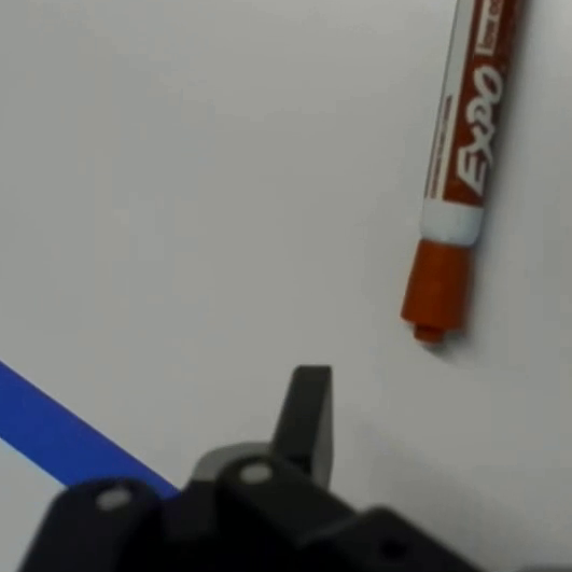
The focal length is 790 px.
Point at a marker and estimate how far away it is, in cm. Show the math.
Location: (480, 70)
Edge pixels: (437, 121), (495, 132)
Size in the image = sqrt((495 - 437)^2 + (132 - 121)^2) = 59 px
True size: about 1.6 cm
Distance = focal length * true size / size in the image = 790 * 1.6 / 59 = 21.4 cm
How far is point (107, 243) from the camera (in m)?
0.255
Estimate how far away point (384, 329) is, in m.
0.235
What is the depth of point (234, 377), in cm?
24.8
